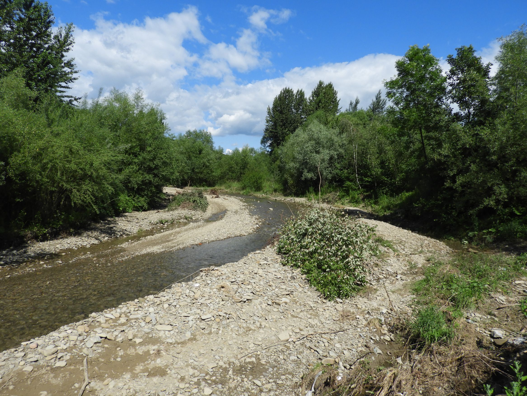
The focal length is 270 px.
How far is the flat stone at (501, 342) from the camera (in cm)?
576.6
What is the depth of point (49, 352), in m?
5.738
